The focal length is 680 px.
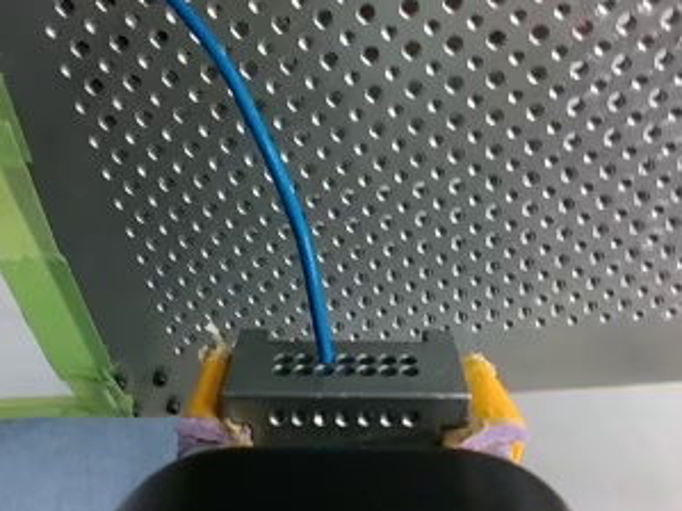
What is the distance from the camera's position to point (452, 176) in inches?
14.83

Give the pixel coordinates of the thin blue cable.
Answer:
(293,197)

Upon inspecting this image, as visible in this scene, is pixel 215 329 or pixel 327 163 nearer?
pixel 327 163

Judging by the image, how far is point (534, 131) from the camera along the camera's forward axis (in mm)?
359

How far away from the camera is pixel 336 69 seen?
34.2cm

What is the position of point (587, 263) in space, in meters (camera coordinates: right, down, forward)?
(0.147, 0.005, 0.410)

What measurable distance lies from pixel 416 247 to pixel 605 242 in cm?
10.9

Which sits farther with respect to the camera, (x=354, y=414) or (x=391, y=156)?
(x=391, y=156)

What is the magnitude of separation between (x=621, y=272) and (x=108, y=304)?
0.320 metres

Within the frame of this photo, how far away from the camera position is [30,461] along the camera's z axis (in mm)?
627

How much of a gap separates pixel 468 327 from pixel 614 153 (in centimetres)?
14.1

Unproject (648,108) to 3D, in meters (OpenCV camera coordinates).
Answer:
(0.155, -0.074, 0.350)

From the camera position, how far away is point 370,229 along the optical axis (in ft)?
1.309

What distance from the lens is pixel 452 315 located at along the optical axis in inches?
17.30

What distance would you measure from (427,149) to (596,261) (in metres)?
0.129

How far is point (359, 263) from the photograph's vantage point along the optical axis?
0.415 metres

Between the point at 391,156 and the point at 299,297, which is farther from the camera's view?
the point at 299,297

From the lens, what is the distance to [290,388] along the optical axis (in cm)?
12.3
